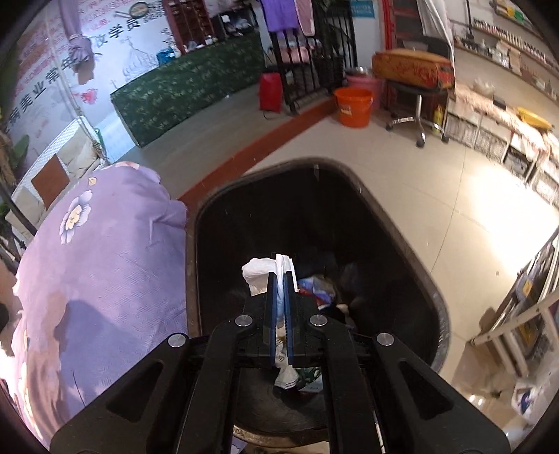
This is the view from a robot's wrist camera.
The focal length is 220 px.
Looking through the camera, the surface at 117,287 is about 15.4 cm away.
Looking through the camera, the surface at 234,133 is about 142.0 cm away.
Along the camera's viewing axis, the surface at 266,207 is 31.0 cm out.
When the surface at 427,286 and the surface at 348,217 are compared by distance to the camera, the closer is the surface at 427,286.
